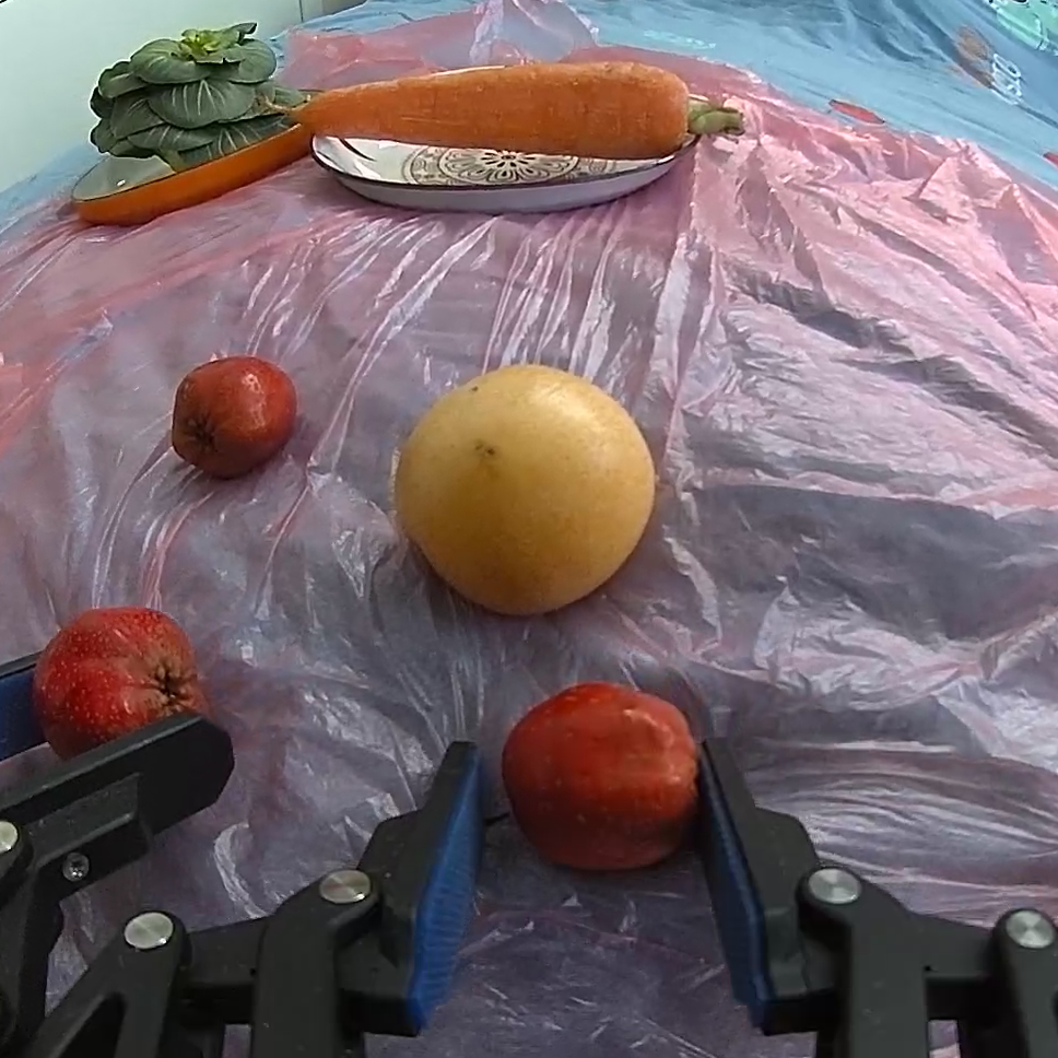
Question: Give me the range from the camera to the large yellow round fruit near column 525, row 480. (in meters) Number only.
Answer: 0.12

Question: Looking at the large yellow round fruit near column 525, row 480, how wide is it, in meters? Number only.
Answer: 0.05

